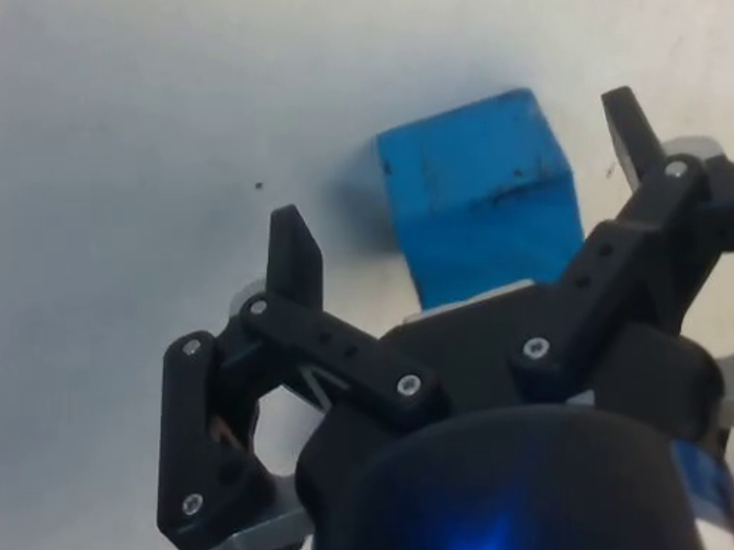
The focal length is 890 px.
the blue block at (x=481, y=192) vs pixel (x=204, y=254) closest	blue block at (x=481, y=192)
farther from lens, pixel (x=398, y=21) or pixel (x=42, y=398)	pixel (x=42, y=398)
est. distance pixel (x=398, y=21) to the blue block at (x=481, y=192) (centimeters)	6
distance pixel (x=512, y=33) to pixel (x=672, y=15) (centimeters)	5
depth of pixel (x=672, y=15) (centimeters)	27
